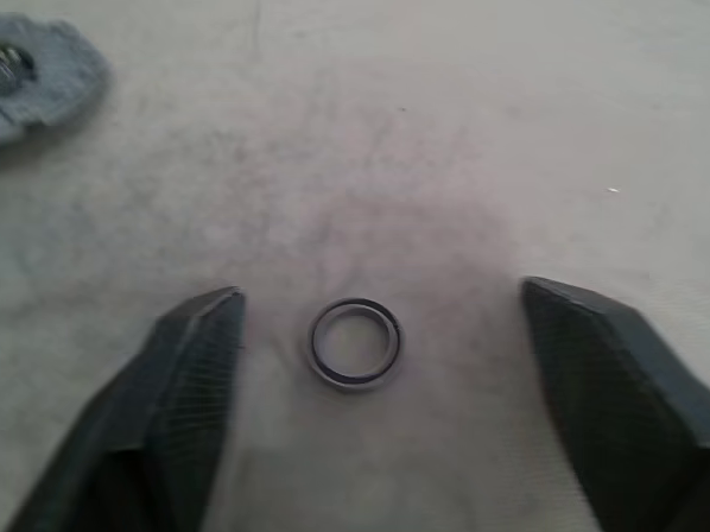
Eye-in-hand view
distance from camera to pixel (647, 227) - 122 mm
pixel (647, 227) to pixel (169, 56) straight line - 160 mm
nearer the camera, pixel (169, 56) or pixel (588, 479) - pixel (588, 479)
measured depth of pixel (544, 386) - 89 mm
range to pixel (539, 286) - 93 mm
distance pixel (498, 119) to pixel (588, 479) - 105 mm
extra camera distance pixel (498, 119) compared to pixel (114, 355) - 42 mm
